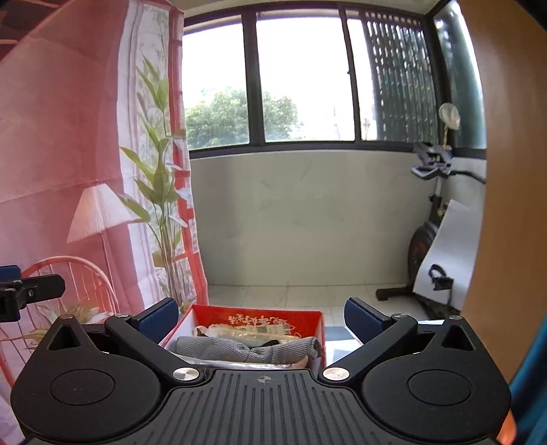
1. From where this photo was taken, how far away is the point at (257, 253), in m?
1.923 metres
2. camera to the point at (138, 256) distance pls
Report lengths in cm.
74.6 centimetres
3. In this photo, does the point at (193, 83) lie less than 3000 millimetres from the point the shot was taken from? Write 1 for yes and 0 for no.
1
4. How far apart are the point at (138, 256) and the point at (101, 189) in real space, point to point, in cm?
25.6 centimetres
